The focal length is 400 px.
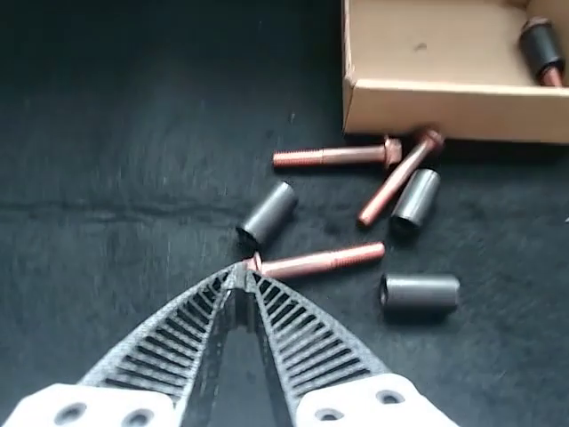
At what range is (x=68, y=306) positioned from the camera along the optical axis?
0.20 meters

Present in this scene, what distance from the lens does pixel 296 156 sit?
233 millimetres

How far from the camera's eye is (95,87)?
27.4 cm

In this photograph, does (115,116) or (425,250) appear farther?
(115,116)

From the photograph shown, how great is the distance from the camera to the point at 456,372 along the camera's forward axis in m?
0.18

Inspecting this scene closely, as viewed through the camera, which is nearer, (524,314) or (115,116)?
(524,314)

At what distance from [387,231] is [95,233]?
6.14 inches

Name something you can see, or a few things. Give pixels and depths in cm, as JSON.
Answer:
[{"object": "loose bolt", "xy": [316, 261], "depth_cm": 19.6}]

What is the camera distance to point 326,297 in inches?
7.74

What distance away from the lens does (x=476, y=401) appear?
0.568 feet

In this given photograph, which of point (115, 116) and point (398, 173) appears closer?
point (398, 173)

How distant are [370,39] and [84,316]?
10.14 inches

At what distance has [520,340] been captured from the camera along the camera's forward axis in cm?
18.6

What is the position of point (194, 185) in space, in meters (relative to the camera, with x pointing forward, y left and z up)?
(0.231, 0.052, 0.016)

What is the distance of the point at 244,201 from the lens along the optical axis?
0.23 meters

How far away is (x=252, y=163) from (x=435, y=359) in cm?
14.1

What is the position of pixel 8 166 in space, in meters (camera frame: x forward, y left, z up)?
(0.240, 0.165, 0.028)

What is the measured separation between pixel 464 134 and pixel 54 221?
240mm
